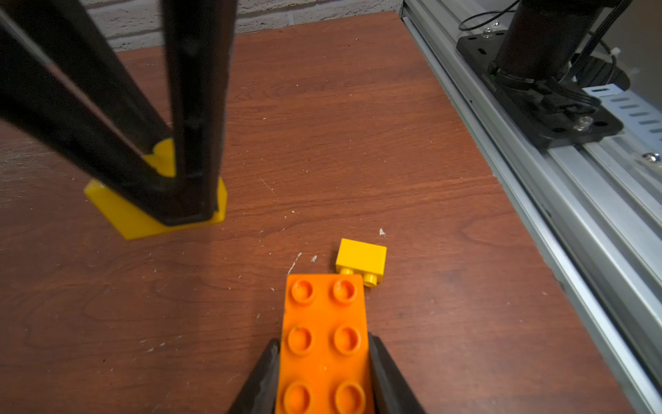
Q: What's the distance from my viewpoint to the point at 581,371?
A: About 0.124 meters from the camera.
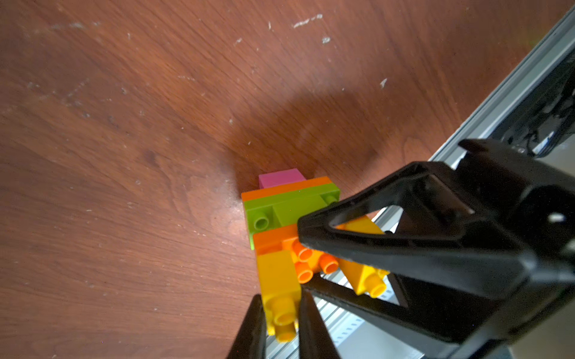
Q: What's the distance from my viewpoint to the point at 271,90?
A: About 0.129 meters from the camera.
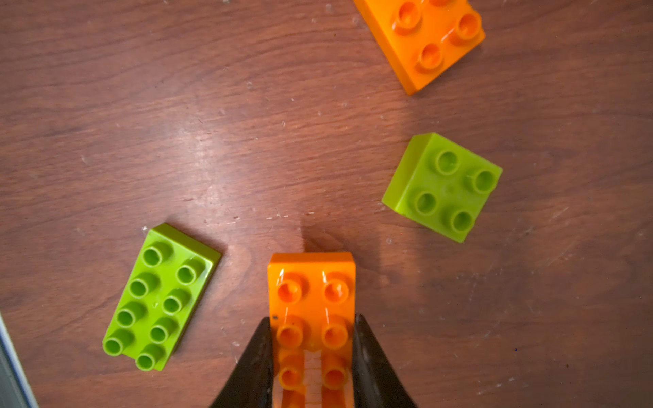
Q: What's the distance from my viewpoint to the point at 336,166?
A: About 0.107 meters from the camera.
